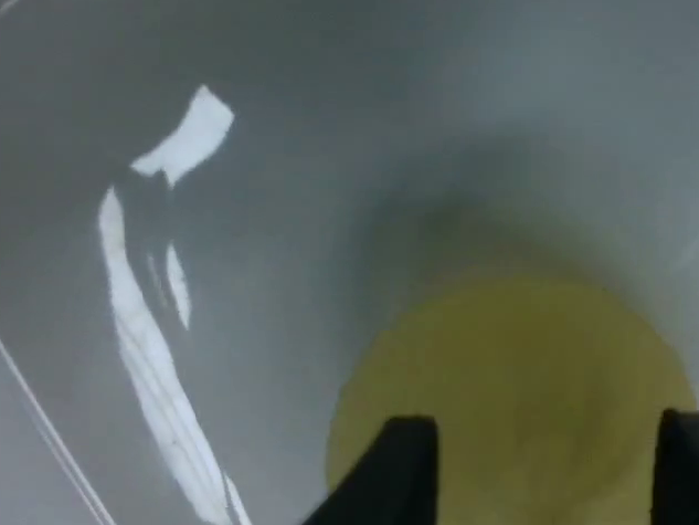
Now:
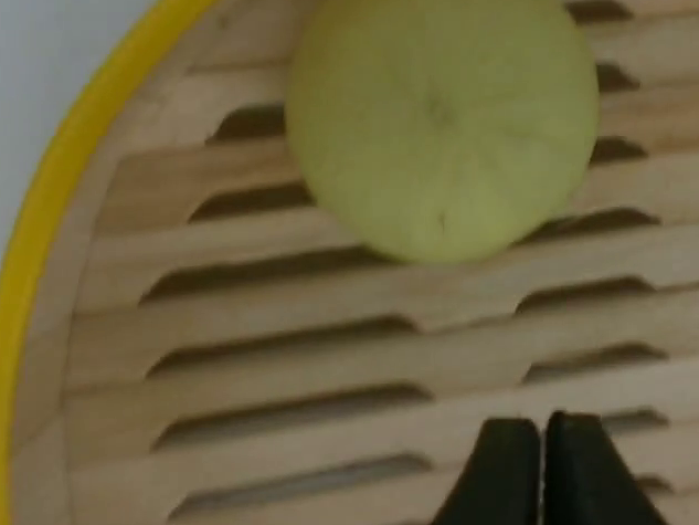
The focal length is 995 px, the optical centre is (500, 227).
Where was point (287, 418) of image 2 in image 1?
out of view
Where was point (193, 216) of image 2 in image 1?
out of view
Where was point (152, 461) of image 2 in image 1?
out of view
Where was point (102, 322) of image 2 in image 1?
out of view
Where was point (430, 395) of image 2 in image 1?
out of view
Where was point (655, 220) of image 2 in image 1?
out of view
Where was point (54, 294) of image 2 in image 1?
out of view
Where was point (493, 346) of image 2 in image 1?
out of view
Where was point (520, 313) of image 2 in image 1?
out of view
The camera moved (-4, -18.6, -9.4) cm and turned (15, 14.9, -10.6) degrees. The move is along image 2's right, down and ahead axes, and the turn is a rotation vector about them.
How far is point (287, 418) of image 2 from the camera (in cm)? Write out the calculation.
Match in image 1: out of view, so can't triangulate
Estimated depth ≈ 19.8 cm
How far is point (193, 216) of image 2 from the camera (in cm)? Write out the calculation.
Match in image 1: out of view, so can't triangulate
Estimated depth ≈ 19.2 cm
